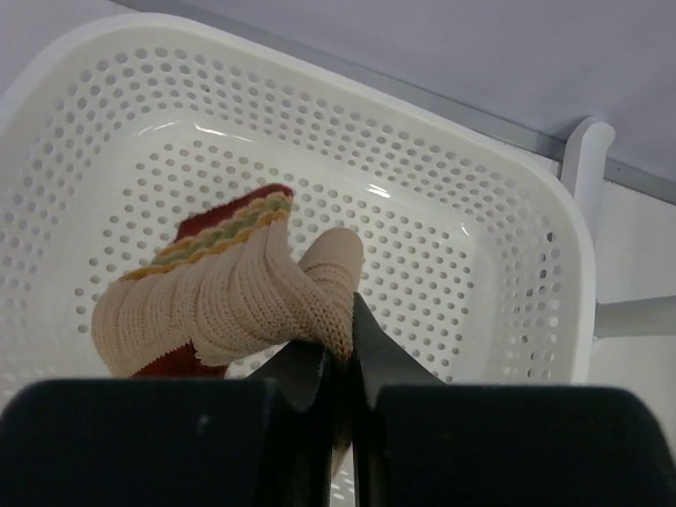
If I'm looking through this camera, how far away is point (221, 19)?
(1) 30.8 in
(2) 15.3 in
(2) 15.3 in
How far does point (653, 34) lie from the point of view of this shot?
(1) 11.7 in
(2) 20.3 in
(1) 11.7 in
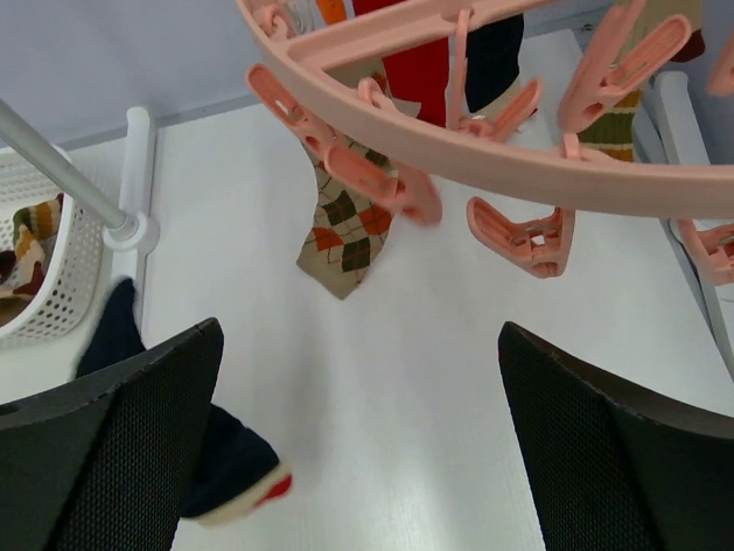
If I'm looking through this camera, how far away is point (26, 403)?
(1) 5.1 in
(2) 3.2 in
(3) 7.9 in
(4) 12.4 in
(2) 3.2 in
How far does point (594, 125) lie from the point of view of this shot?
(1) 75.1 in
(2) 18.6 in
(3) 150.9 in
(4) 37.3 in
(2) 18.6 in
